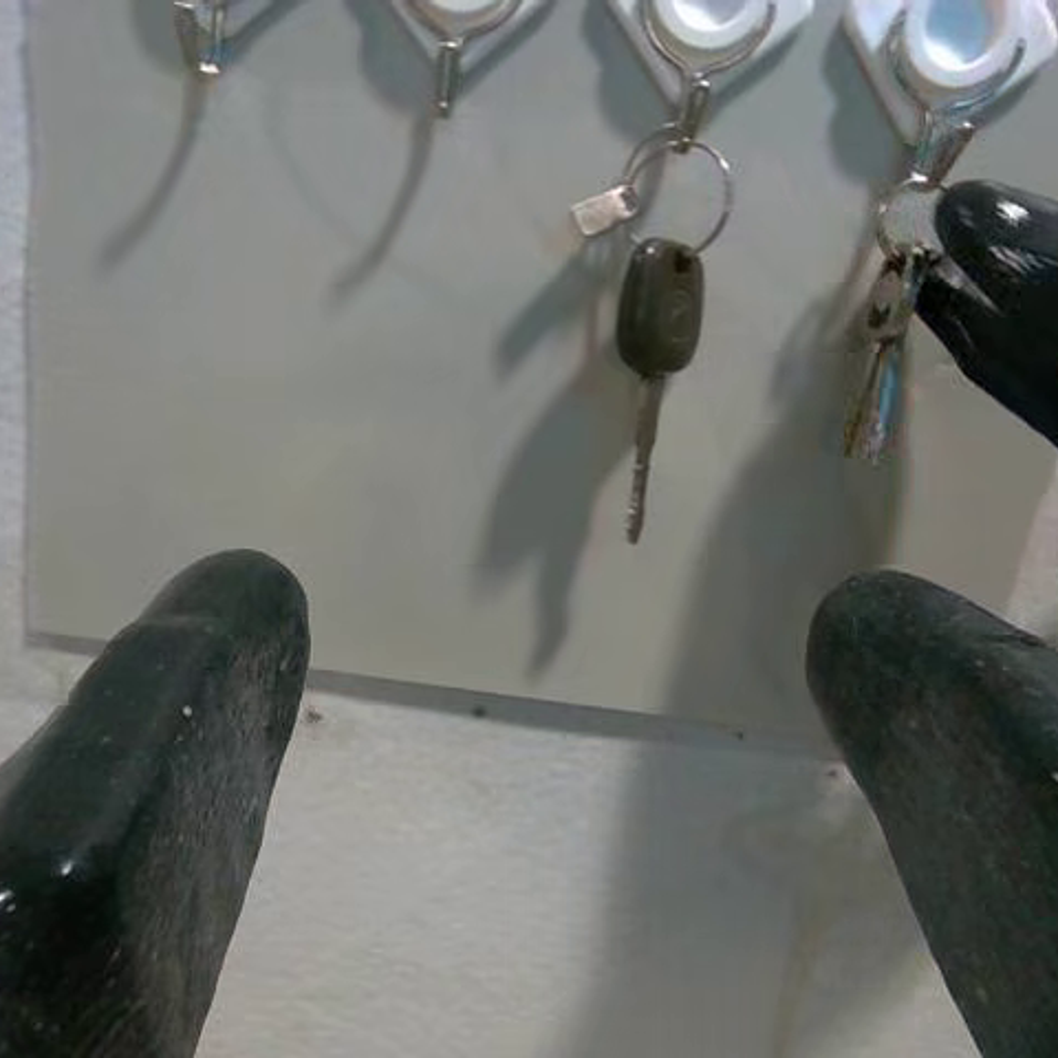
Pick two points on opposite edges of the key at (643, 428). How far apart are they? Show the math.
Physical size ≈ 8.3 cm
Opposite edges: (628, 537), (670, 241)
Size in pixels = √((670 - 628)² + (537 - 241)²) = 299 px
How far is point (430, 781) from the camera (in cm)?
28.8
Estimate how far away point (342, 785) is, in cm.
28.9
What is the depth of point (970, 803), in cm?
7.3
